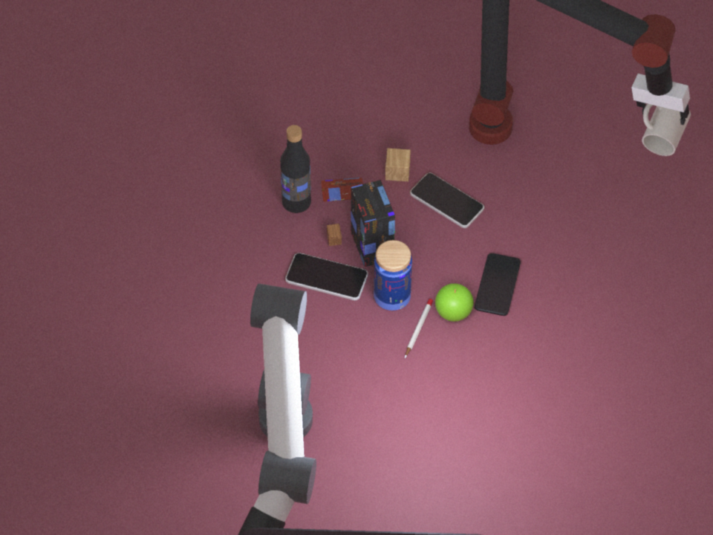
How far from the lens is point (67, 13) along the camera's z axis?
4.87m

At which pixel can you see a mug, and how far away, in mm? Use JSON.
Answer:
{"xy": [662, 130], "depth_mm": 4470}

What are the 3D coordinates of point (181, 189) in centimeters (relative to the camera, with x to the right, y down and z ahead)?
(-36.1, -16.2, 458.9)

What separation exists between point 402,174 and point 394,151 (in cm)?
5.0

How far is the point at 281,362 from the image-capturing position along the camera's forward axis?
386.4 centimetres

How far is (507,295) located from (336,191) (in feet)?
1.42

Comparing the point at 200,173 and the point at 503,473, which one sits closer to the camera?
the point at 503,473

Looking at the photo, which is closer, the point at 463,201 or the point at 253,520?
the point at 253,520

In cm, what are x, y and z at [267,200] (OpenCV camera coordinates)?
(-18.4, -13.7, 457.2)

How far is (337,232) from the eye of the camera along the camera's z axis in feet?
14.72

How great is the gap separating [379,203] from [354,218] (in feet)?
0.29

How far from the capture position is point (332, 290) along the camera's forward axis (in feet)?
14.55

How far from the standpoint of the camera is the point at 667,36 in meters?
4.25

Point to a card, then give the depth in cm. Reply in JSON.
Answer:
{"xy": [339, 189], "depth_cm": 458.9}

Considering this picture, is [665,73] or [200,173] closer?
[665,73]

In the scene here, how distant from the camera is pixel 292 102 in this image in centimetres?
472.2

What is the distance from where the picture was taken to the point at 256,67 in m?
4.78

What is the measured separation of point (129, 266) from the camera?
4.48 metres

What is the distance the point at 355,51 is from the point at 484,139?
1.223 feet
